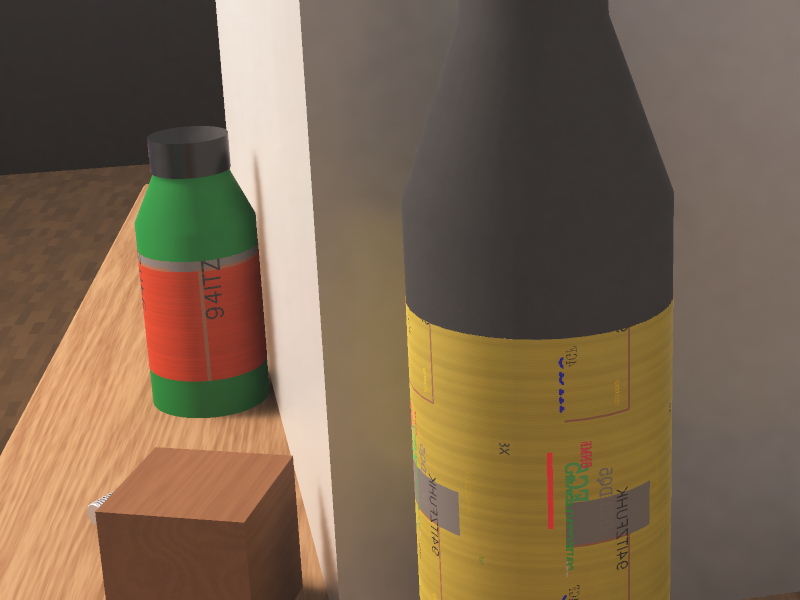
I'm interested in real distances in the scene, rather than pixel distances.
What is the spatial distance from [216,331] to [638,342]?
275 millimetres

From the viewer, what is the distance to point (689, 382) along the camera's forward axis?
0.42 metres

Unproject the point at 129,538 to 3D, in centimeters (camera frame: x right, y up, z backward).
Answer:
(-7.3, -6.4, -41.9)

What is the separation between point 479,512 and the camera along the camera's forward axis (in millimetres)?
339

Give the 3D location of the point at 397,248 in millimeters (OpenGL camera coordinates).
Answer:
(-1, 13, -391)

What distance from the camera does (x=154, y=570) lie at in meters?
0.42

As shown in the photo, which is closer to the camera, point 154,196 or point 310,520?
point 310,520

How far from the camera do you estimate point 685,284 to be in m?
0.41

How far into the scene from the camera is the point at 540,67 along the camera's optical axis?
31.4 cm

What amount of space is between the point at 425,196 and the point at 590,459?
0.07 metres

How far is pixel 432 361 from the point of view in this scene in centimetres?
33.6

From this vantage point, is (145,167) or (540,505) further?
(145,167)

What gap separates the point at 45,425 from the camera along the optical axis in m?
0.59

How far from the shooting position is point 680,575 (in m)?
0.44

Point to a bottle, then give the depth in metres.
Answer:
[200,278], 0.569 metres

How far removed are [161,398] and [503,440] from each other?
0.937 feet

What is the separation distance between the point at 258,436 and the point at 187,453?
0.12 metres

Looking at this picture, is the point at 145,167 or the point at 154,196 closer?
the point at 154,196
